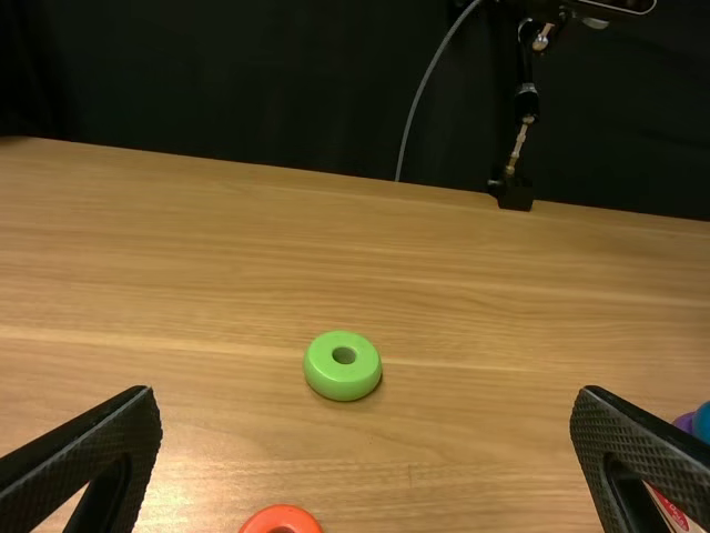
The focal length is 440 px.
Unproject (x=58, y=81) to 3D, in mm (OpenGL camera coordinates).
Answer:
(-406, 247, -580)

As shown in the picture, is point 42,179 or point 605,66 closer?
point 42,179

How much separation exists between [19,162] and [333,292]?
41.1 cm

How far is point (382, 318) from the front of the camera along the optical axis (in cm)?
36.0

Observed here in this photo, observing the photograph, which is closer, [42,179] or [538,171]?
[42,179]

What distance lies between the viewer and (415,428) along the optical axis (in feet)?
0.897

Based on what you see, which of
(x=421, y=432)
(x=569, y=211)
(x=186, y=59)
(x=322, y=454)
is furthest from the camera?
(x=569, y=211)

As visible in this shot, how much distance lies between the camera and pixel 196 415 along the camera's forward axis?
25.7 centimetres

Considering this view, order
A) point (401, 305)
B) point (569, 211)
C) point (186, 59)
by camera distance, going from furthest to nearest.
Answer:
point (569, 211) → point (186, 59) → point (401, 305)

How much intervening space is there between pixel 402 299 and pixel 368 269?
1.99 inches

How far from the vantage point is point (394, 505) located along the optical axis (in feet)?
0.753

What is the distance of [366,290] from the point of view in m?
0.388

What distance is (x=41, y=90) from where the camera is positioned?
0.580m

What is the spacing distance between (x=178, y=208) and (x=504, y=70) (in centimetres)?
47.8

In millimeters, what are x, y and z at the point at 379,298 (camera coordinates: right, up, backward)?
(19, -30, -382)

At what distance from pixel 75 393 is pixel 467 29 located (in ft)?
1.974

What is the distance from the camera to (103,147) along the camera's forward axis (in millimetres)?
568

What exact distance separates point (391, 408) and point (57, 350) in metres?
0.222

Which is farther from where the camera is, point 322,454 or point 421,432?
point 421,432

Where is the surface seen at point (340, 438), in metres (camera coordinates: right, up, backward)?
(-0.011, -0.104, -0.259)

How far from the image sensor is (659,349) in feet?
1.246

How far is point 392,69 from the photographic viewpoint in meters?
0.597

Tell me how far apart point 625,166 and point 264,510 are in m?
0.757
